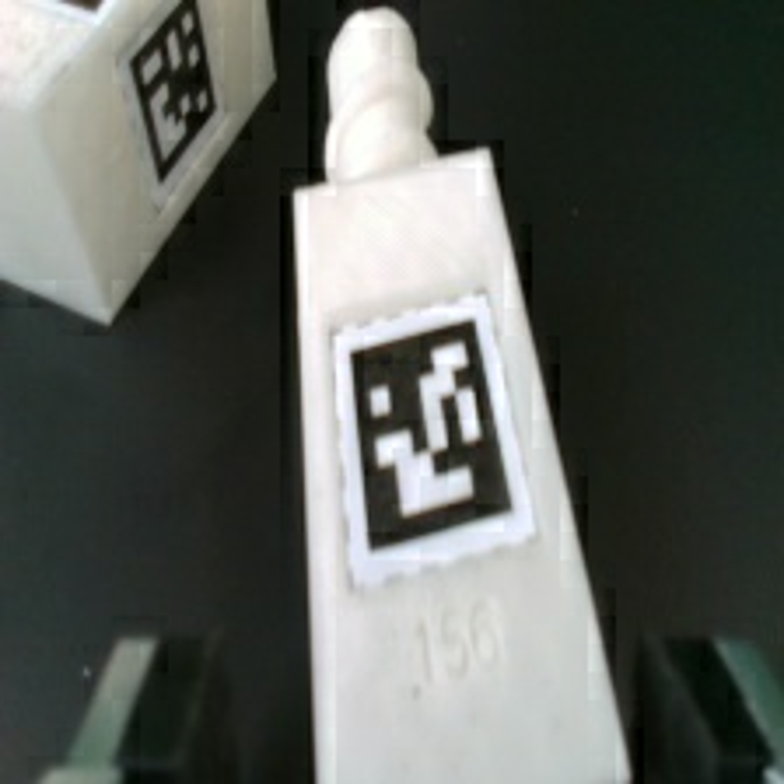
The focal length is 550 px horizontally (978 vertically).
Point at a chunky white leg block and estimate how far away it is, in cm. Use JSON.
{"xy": [456, 635], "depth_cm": 6.8}
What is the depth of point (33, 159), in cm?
10.9
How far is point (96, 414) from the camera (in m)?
0.122
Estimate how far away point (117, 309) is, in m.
0.132
